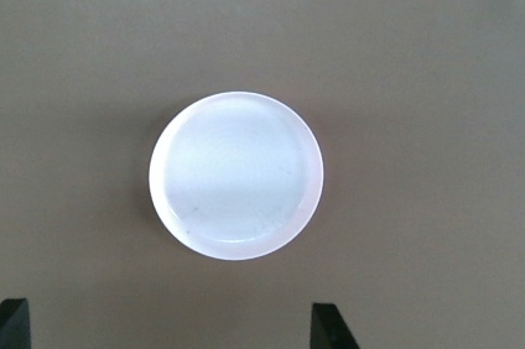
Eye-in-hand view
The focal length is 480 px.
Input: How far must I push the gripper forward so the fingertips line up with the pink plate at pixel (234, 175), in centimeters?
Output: 35.6 centimeters
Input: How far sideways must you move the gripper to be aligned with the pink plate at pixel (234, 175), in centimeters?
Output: right 4.5 centimeters
